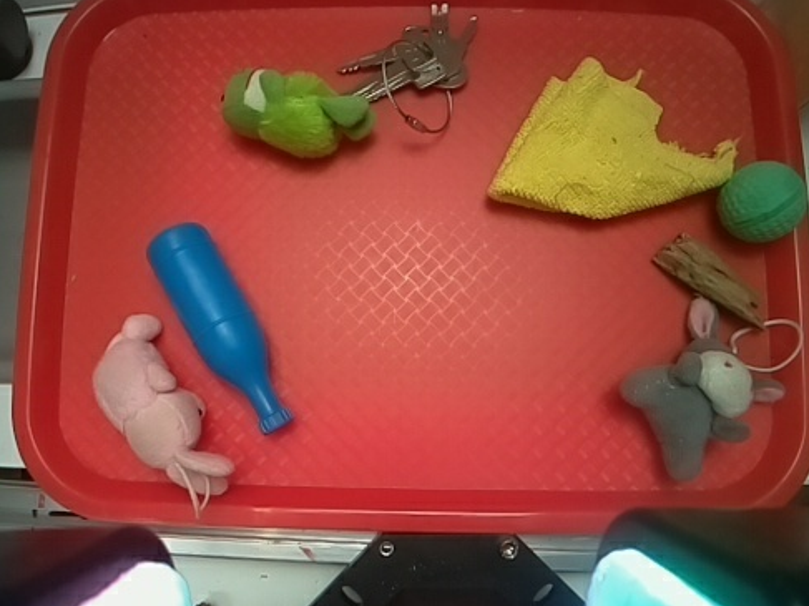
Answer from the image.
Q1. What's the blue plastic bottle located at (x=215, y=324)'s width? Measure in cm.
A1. About 3.3 cm across.

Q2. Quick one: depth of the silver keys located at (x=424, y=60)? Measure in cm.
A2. That's 29.8 cm.

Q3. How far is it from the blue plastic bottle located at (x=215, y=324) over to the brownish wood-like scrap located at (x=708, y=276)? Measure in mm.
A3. Around 252 mm.

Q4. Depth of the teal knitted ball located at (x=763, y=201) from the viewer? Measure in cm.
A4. The depth is 25.5 cm.

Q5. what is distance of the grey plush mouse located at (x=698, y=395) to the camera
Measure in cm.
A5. Looks like 26.0 cm.

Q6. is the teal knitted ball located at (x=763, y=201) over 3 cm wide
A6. yes

